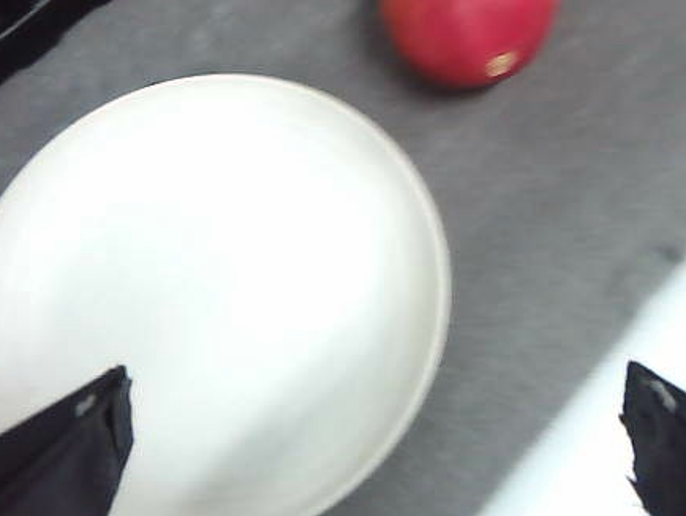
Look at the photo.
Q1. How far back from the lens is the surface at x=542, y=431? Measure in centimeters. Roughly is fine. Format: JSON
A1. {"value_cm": 31}

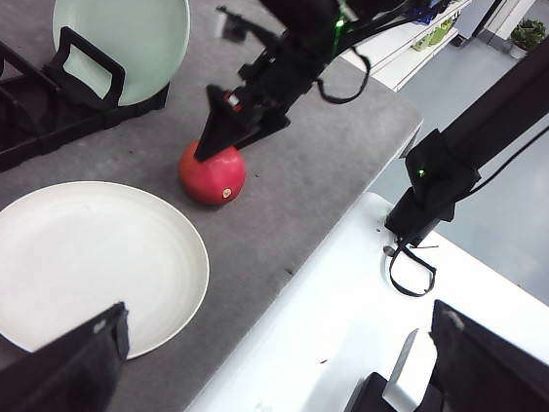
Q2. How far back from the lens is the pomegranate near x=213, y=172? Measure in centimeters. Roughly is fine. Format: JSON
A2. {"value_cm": 51}

